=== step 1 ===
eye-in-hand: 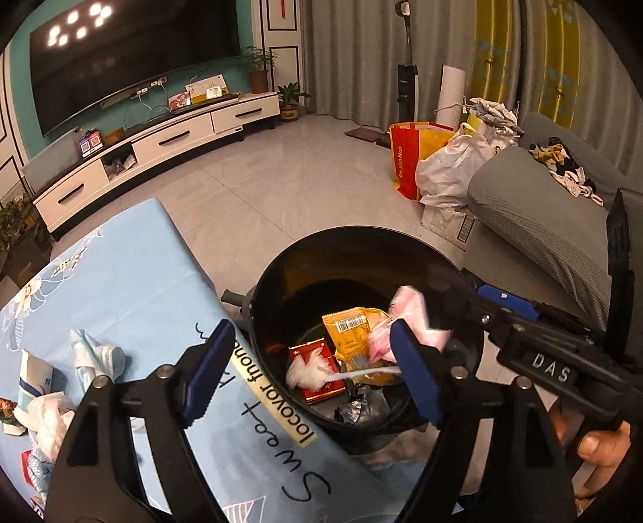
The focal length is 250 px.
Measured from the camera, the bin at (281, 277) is 26.0 cm away.
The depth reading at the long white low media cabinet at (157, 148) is 131.6 cm.
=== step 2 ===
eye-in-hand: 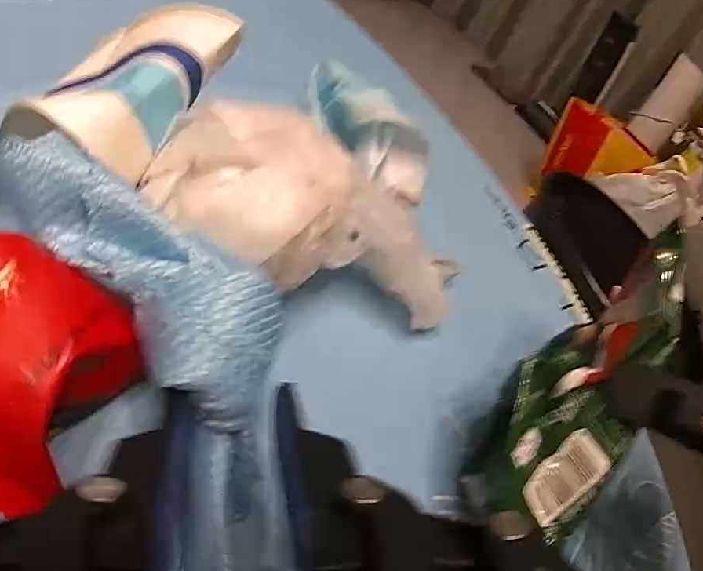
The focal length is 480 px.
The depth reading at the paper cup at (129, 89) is 13.0 cm.
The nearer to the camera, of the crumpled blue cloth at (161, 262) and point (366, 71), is the crumpled blue cloth at (161, 262).
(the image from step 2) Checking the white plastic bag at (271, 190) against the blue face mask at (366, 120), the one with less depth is the white plastic bag.
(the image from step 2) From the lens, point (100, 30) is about 23.9 cm away.
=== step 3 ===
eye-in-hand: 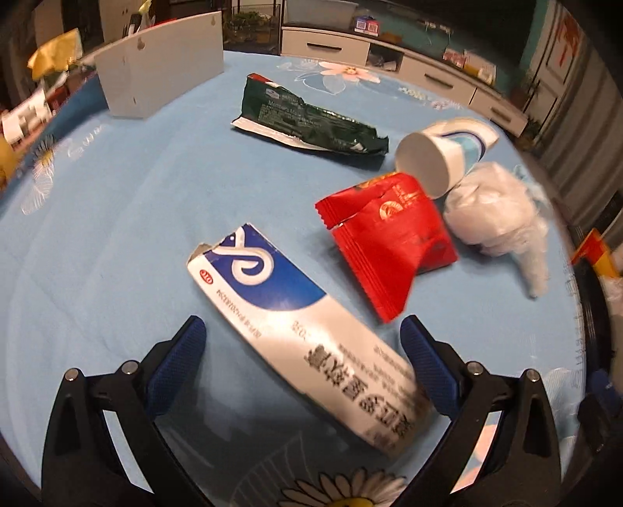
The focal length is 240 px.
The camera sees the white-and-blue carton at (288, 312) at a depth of 10.0 cm.
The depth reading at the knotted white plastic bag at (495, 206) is 11.6 cm.
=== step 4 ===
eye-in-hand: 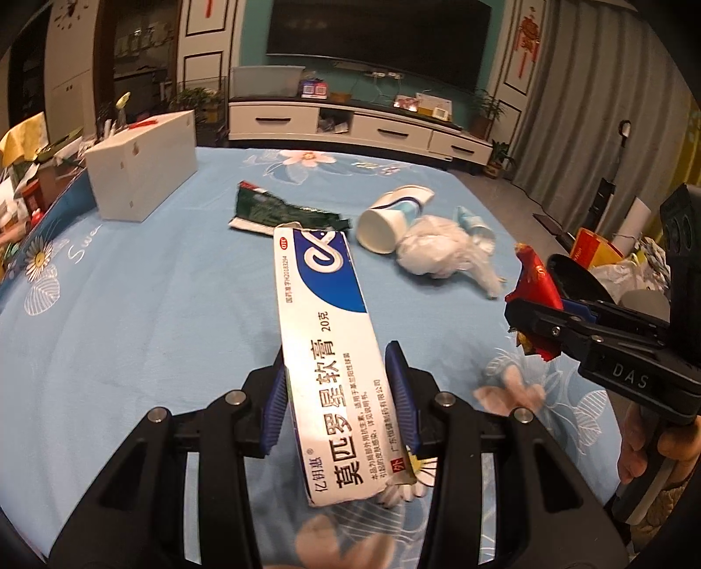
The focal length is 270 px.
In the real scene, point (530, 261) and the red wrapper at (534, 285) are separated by 1.5 cm, point to point.
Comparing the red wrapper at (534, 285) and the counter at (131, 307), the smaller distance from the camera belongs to the red wrapper.
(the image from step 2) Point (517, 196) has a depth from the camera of 132.6 cm.
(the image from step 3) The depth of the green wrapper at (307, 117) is 17.3 cm.
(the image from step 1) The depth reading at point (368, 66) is 154.2 cm.
